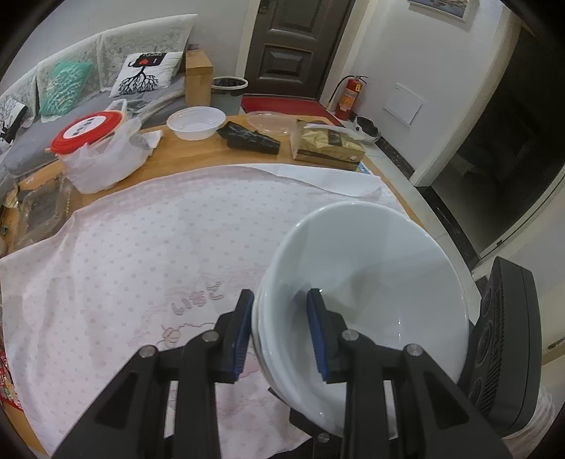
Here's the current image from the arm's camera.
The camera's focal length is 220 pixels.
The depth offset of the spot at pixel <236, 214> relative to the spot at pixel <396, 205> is -10.3 cm.
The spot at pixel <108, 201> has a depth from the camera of 28.9 cm.
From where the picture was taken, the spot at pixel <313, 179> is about 41.5 cm away.
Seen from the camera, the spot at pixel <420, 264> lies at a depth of 13.0 cm.
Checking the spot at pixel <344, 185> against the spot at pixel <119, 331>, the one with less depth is the spot at pixel <119, 331>.
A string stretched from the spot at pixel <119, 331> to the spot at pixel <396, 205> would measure 56.6 cm.
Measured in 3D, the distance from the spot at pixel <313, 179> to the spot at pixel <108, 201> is 39.5 cm.
